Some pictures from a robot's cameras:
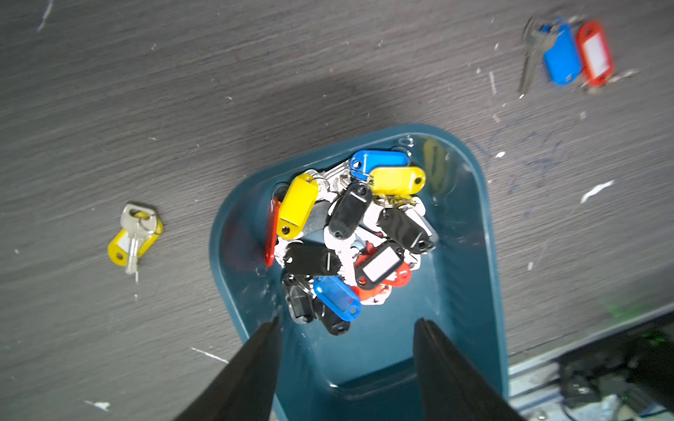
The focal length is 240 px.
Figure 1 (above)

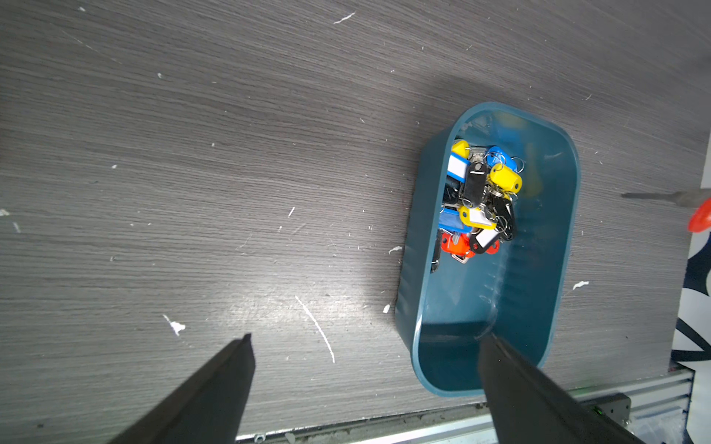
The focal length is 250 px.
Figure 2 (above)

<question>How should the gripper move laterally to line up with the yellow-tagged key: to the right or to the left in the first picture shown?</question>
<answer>Left.</answer>
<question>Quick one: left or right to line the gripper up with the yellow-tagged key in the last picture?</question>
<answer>Right.</answer>
